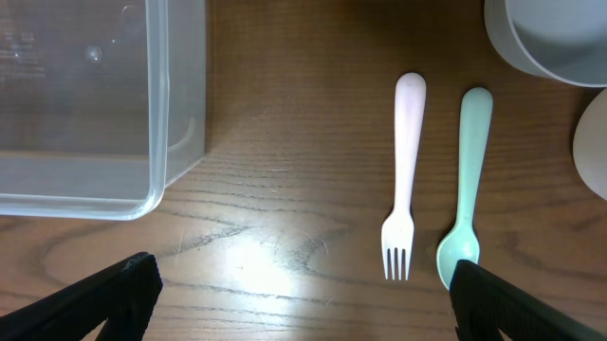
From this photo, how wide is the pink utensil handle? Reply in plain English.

18 mm, roughly.

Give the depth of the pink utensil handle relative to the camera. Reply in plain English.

Approximately 225 mm.

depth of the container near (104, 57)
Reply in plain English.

233 mm or so.

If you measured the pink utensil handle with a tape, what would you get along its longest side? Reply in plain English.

Roughly 104 mm.

